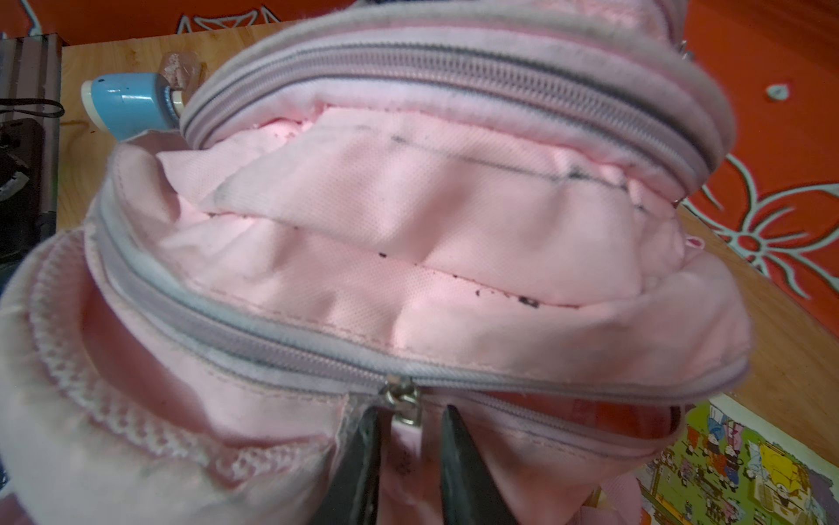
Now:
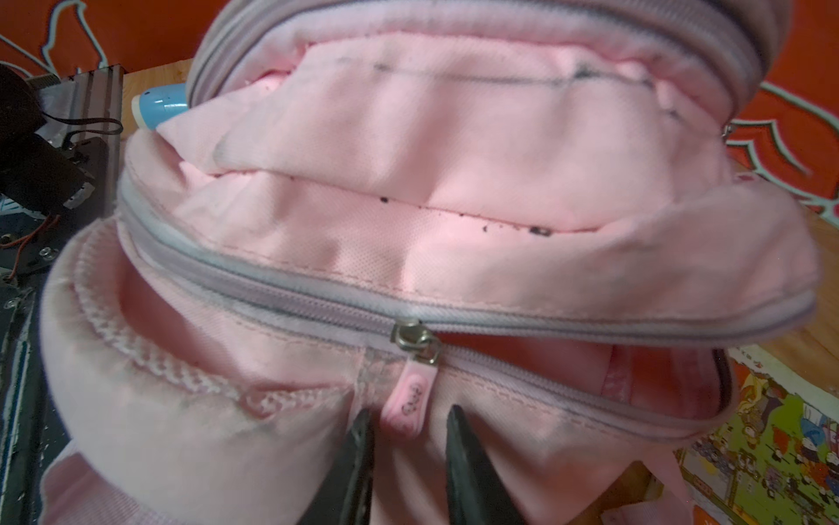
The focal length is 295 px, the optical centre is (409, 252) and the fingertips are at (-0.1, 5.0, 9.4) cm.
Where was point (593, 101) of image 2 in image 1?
[582, 199]
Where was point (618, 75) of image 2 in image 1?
[602, 179]
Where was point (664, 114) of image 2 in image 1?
[635, 209]
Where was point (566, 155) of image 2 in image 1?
[557, 239]
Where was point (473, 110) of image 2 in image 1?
[478, 188]
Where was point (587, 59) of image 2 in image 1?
[578, 161]
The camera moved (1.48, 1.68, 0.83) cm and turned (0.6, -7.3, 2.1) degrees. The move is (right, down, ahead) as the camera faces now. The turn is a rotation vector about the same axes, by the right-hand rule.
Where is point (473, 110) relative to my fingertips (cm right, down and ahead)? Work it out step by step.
Match in image 1: (478, 188)
Lens distortion: small
With the camera's turn undone = (478, 188) rotated by (-0.6, 7.3, -2.1) degrees = (516, 186)
Parallax in y = 186 − 110 = 76 px
Pixels from centre = 186 − 252 = -66 px
Depth = (focal length × move down − pixels from centre × move ahead) / parallax = (295 × 1.68 − (-66) × 0.83) / 76 = (495.6 − (-54.78)) / 76 = 550.38 / 76 = 7.2 cm
Right of the camera ≈ 1.6 cm
Down from the camera ≈ -3.3 cm
From the fingertips = (right, down, depth) − fingertips = (1.6, -3.3, 7.2) − (-0.1, 5.0, 9.4) = (1.7, -8.3, -2.2) cm
Between the fingers? no
